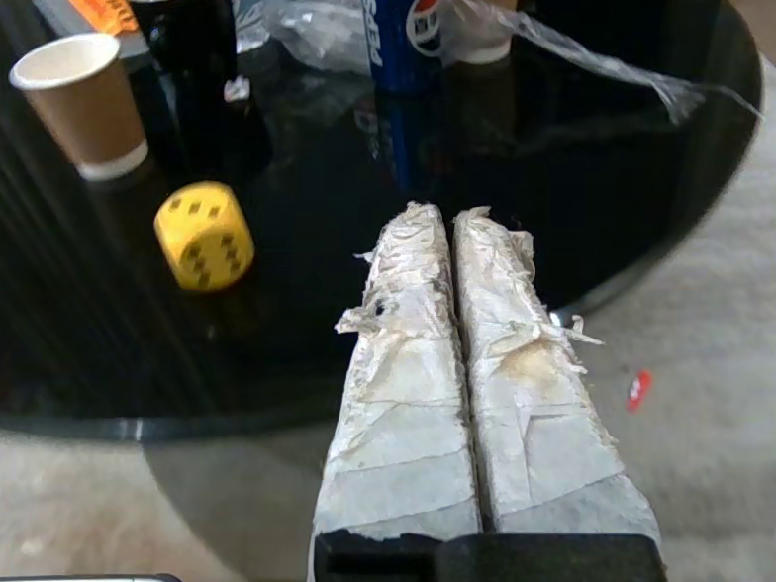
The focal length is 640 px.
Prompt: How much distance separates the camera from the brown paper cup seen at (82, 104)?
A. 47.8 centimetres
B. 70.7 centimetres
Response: A. 47.8 centimetres

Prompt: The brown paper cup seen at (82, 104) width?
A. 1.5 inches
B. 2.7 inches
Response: B. 2.7 inches

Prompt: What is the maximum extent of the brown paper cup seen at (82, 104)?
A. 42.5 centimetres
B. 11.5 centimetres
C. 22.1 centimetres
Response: B. 11.5 centimetres

